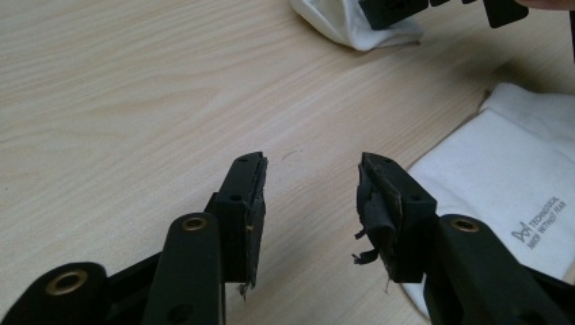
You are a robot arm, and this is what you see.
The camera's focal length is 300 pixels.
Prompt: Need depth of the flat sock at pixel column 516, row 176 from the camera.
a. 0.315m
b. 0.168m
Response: b

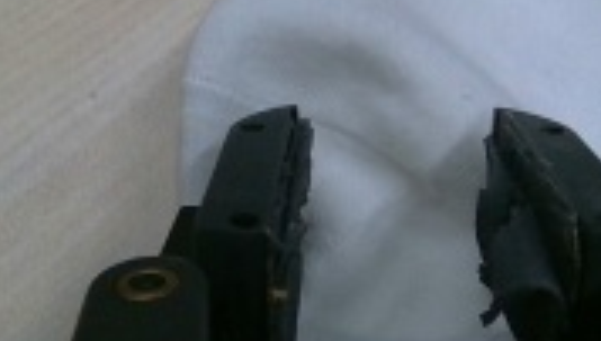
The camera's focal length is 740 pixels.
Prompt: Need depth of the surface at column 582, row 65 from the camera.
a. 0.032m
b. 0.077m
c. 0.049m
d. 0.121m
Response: d

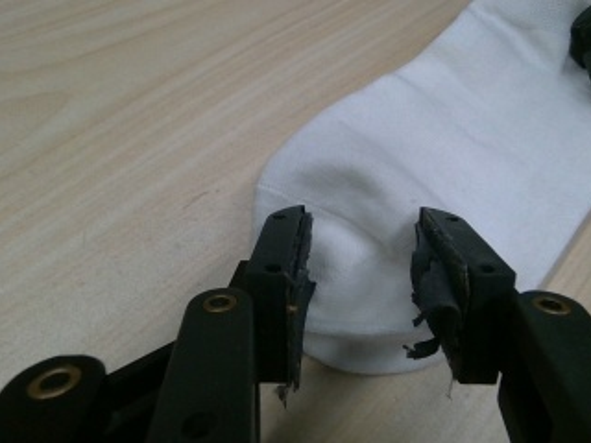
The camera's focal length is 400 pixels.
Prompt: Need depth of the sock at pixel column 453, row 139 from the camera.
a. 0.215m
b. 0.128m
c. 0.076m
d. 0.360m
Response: b

